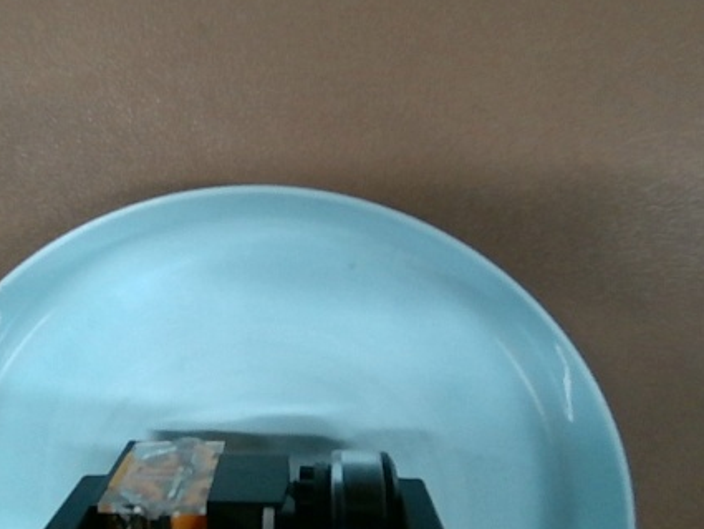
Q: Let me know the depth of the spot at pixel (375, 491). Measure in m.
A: 0.141 meters
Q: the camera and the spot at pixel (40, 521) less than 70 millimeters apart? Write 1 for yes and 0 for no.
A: 0
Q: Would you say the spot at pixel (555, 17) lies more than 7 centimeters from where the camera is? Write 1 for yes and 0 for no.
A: 1
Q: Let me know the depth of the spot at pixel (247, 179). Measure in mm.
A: 164 millimeters
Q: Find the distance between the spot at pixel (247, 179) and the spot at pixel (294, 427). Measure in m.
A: 0.066 meters
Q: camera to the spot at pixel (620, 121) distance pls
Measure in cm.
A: 16.9 centimeters
